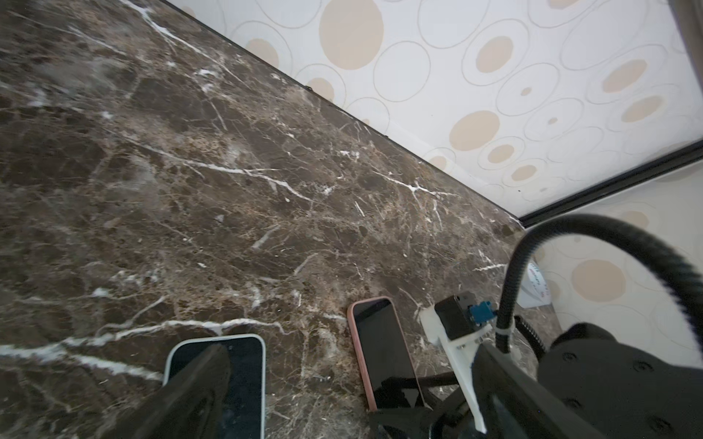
the pink phone case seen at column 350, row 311 depth along approach from the gripper tips	15.6 centimetres
the pink phone case offset left or right of the fingertips	right 0.2 centimetres
